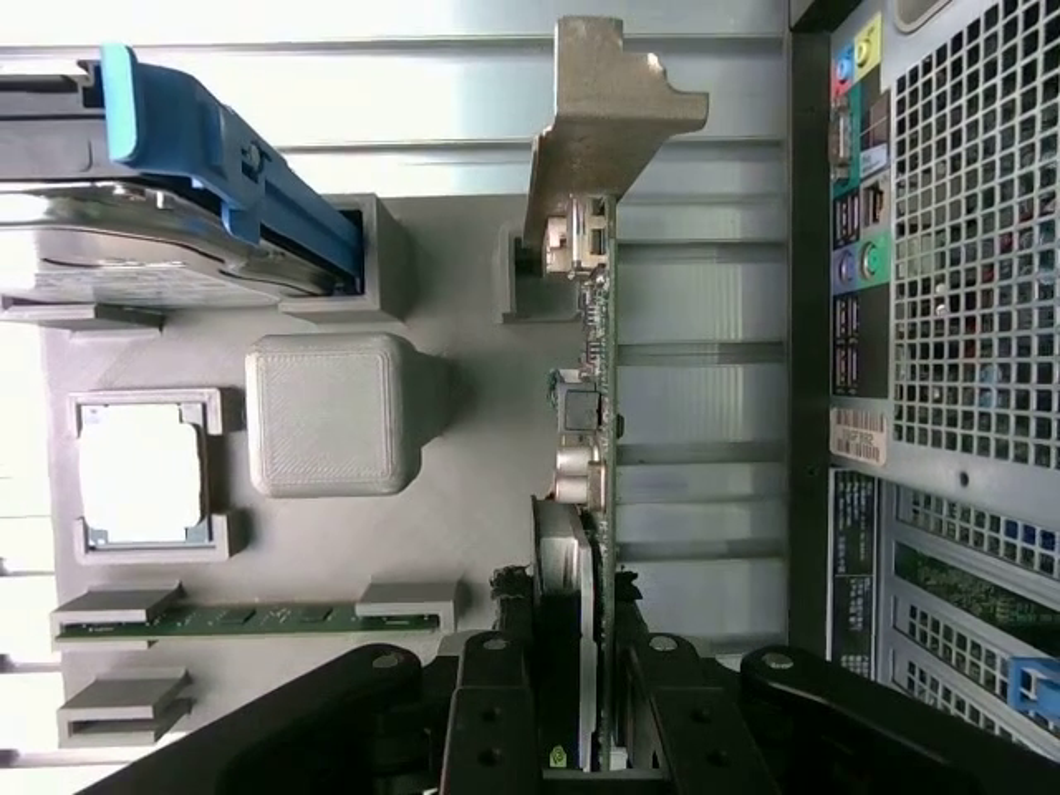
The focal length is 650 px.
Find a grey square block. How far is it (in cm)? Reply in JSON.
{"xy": [333, 413], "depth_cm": 11.2}
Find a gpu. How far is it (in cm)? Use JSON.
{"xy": [590, 413], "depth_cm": 14.5}
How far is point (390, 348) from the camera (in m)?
0.113
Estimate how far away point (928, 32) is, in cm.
18.3
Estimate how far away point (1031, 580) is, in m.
0.157
